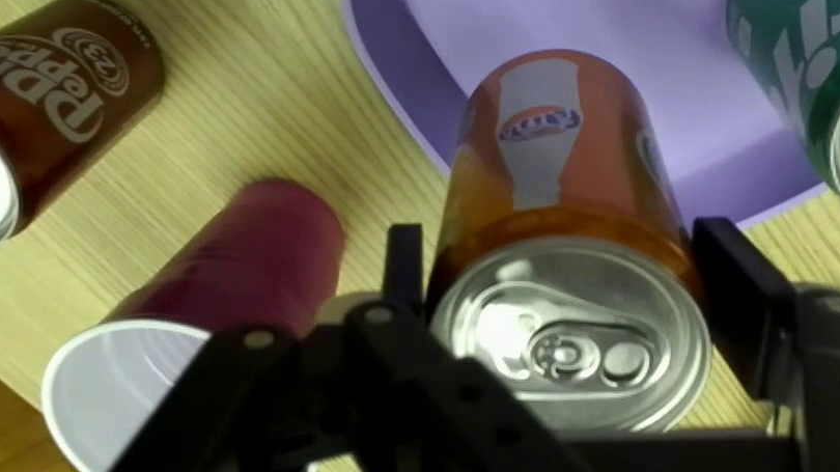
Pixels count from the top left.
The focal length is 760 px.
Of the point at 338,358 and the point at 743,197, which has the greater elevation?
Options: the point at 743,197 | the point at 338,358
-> the point at 338,358
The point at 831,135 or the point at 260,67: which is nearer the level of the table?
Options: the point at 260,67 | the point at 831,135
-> the point at 260,67
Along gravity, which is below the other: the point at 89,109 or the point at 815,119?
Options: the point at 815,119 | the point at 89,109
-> the point at 89,109
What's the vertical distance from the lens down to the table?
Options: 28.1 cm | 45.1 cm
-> 28.1 cm
